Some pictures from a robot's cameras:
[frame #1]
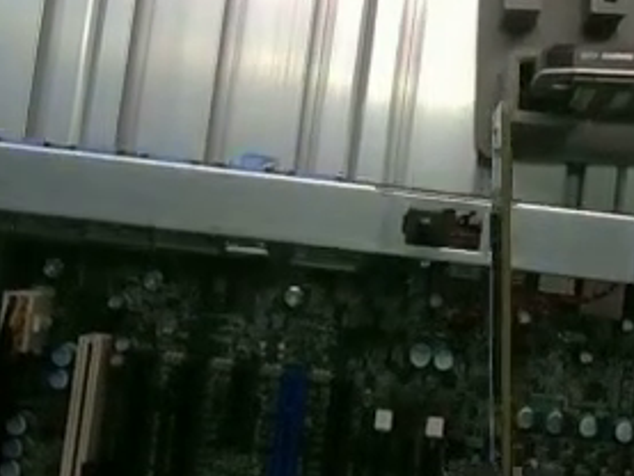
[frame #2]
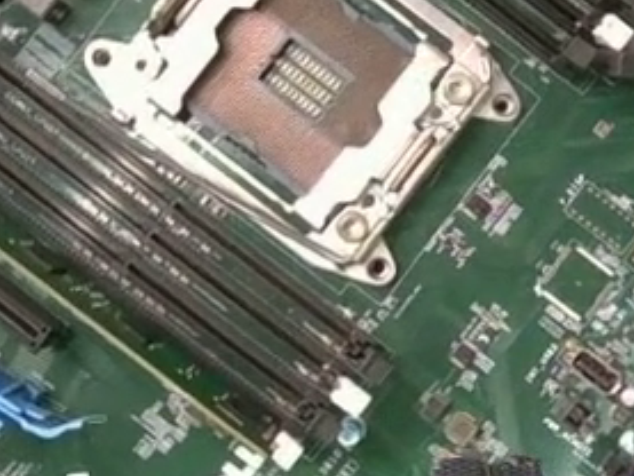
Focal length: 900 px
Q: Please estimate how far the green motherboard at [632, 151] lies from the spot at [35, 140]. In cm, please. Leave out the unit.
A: 16.2
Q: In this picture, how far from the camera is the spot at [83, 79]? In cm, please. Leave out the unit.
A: 25.5
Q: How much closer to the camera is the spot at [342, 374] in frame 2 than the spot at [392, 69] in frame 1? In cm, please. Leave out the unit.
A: 15.9
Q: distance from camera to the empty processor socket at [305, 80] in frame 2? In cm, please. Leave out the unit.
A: 24.6
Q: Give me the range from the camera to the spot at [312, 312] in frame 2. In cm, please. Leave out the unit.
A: 24.3
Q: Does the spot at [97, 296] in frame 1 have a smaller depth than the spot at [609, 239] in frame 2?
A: no
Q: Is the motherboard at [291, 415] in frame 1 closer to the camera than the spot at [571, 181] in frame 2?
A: no
